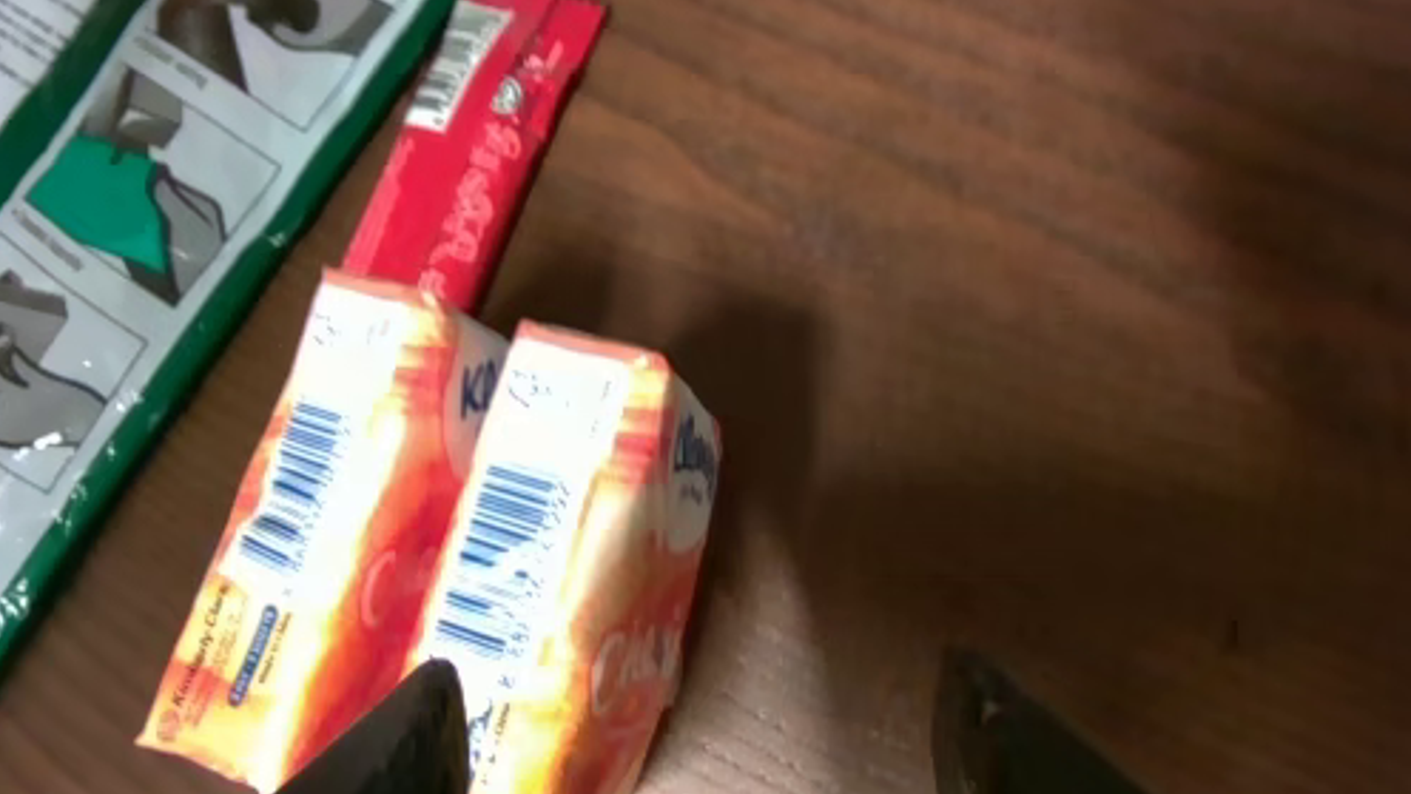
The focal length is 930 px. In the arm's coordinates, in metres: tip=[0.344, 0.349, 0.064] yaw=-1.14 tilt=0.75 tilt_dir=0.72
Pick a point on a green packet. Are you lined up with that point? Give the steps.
Green packet: pixel (12, 362)
Spot straight below the gripper: (786, 712)
Error right in the picture ≈ -0.162 m
Error up in the picture ≈ 0.069 m
Picture right, in the arm's axes = (cos(yaw), sin(yaw)) = (cos(-1.14), sin(-1.14)) = (0.418, -0.909)
Picture up, in the arm's axes = (-sin(yaw), cos(yaw)) = (0.909, 0.418)
Move = error right × picture right + error up × picture up = -0.162 × (0.418, -0.909) + 0.069 × (0.909, 0.418) = (-0.005, 0.176) m
New position = tip + move = (0.344, 0.349) + (-0.005, 0.176) = (0.339, 0.525) m
Distance to move = √((-0.005)² + 0.176²) = 0.176 m
Lined up (within 0.02 m)? 0.176 ≥ 0.02, so no
